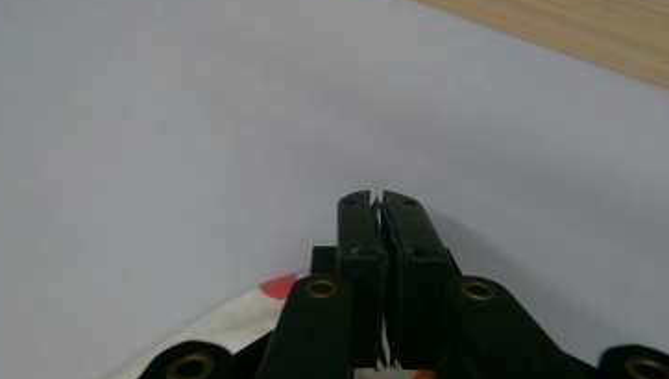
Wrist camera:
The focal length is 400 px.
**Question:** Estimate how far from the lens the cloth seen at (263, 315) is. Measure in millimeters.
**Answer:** Estimated at 98 millimeters.

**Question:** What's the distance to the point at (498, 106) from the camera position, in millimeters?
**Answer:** About 150 millimeters from the camera.

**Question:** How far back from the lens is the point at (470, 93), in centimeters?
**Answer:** Looks like 15.4 centimeters.

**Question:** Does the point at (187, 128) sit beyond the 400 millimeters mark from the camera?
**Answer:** nope

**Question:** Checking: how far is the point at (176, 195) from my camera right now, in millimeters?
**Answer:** Maybe 145 millimeters.

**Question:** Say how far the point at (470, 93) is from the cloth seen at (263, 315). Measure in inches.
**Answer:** The distance is about 4.4 inches.

